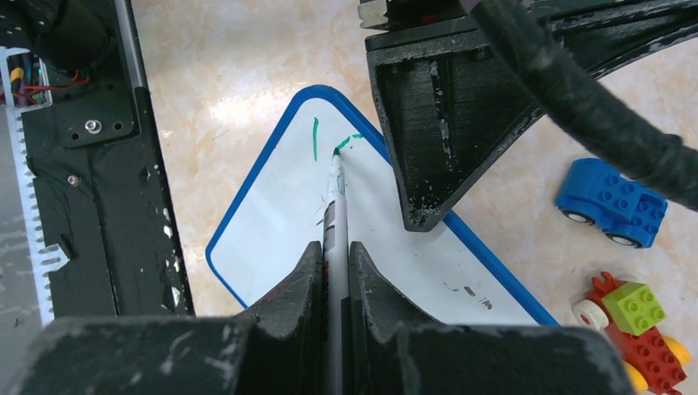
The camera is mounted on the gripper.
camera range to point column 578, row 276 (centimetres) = 34
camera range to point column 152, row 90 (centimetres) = 35
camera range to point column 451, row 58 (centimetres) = 12
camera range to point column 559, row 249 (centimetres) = 35
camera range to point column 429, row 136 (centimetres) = 14
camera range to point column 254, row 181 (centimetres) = 23
